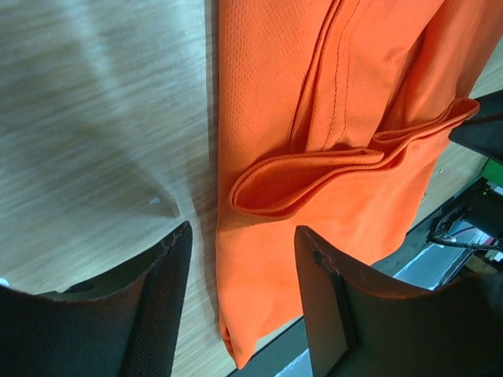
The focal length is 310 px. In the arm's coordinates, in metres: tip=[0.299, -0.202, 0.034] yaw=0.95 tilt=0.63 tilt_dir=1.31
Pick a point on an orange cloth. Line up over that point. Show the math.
Orange cloth: at (343, 93)
Spot straight below the gripper: (238, 220)
Offset right in the image ≈ 0.069 m
Offset up in the image ≈ 0.047 m
Image right, in the arm's axes = (cos(yaw), sin(yaw)) = (cos(0.95), sin(0.95)) = (0.582, 0.813)
Image up, in the arm's axes = (-sin(yaw), cos(yaw)) = (-0.813, 0.582)
Move = offset right × image right + offset up × image up = 0.069 × (0.582, 0.813) + 0.047 × (-0.813, 0.582) = (0.002, 0.083) m
Target = tip + move = (0.299, -0.202) + (0.002, 0.083) = (0.301, -0.119) m
Length of the move = √(0.002² + 0.083²) = 0.083 m
Lined up before moving (within 0.02 m)? 0.083 ≥ 0.02, so no
